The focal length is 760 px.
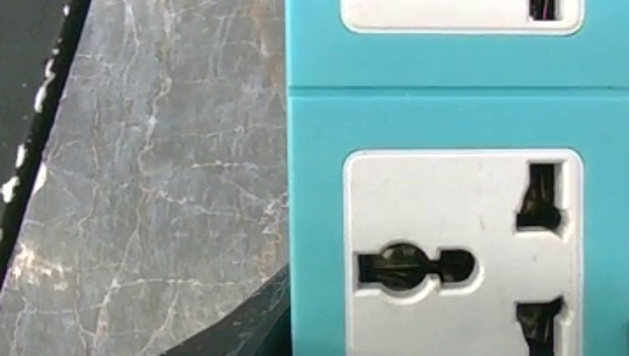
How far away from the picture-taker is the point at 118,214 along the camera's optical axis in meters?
0.271

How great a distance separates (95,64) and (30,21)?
0.106 ft

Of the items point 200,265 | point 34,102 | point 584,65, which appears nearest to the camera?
point 584,65

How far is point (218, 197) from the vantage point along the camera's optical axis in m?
0.258

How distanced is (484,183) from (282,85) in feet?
0.520

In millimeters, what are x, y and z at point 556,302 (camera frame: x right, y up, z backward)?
(35, -18, -105)

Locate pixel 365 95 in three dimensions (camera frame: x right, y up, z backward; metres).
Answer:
(0.007, 0.011, -0.104)

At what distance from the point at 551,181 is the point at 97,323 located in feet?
0.654

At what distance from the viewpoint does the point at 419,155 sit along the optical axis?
0.339 feet

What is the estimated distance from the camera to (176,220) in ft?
0.862

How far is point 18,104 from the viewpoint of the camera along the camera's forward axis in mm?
292

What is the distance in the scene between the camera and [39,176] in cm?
28.5

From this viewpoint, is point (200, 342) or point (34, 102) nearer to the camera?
point (200, 342)

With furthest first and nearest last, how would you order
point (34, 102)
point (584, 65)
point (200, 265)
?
point (34, 102)
point (200, 265)
point (584, 65)

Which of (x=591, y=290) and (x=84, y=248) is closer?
(x=591, y=290)

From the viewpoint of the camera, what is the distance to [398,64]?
0.103 meters

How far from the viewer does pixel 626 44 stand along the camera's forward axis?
10.0cm

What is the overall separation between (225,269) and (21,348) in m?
0.078

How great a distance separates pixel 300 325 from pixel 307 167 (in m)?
0.022

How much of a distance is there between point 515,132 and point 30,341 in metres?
0.221

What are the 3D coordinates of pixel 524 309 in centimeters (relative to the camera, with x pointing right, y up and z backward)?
(3.0, -1.9, -10.6)

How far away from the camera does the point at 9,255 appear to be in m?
0.285

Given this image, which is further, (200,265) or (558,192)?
(200,265)
